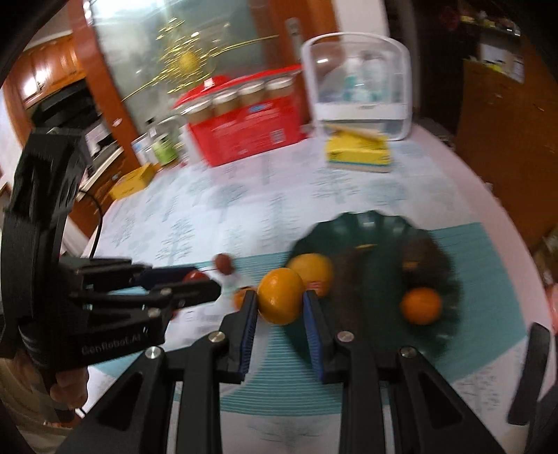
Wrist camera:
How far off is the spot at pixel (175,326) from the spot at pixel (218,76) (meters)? ~0.533 m.
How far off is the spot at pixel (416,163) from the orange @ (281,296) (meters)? ~0.460 m.
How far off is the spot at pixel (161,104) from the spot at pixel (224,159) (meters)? ~0.383 m.
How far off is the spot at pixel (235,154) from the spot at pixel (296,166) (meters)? ~0.176 m.
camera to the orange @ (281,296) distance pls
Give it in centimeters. ~11.7 cm.
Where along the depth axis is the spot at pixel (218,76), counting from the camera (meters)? ~0.385 m.
